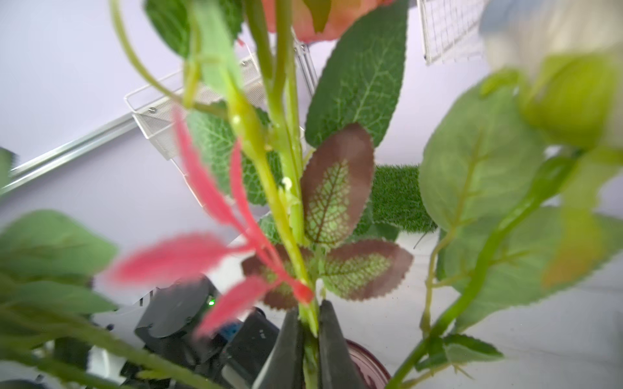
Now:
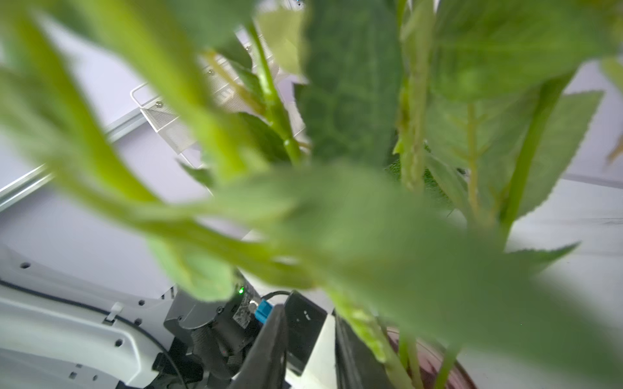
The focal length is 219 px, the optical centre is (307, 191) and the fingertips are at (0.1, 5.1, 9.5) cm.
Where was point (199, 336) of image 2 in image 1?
[167, 345]
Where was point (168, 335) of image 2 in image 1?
[138, 341]
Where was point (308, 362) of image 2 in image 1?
[258, 376]
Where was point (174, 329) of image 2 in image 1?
[144, 336]
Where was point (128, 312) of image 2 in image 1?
[101, 317]
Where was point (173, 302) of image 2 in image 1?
[146, 309]
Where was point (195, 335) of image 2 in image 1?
[163, 344]
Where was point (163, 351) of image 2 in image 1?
[131, 358]
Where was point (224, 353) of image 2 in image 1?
[191, 362]
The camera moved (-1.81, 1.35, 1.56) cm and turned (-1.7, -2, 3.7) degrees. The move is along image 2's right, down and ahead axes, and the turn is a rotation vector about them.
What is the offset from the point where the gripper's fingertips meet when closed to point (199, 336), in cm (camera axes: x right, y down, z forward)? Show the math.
In image 1: (167, 345)
Lens distortion: small, but non-square pixels can throw off triangulation
Depth ~ 17.7 cm
Right of the camera ~ -8.8 cm
Down from the camera ~ 11.1 cm
From the fingertips = (right, down, depth) - fingertips = (-8.8, 11.1, 17.7) - (0.1, 5.1, 9.5) = (-8.9, 6.0, 8.2) cm
Between the fingers? no
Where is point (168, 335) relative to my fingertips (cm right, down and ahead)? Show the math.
In image 1: (138, 341)
Lens distortion: small
With the camera's turn undone = (138, 341) rotated by (1.7, 2, -3.7) degrees = (162, 338)
Shift in x = 162 - 168 = -6 px, too small to triangulate
Depth ~ 22.3 cm
Right of the camera ~ -14.2 cm
Down from the camera ~ 13.8 cm
From the fingertips = (right, down, depth) - fingertips = (-14.2, 13.8, 22.3) - (0.1, 5.1, 9.5) = (-14.3, 8.7, 12.8) cm
Between the fingers? no
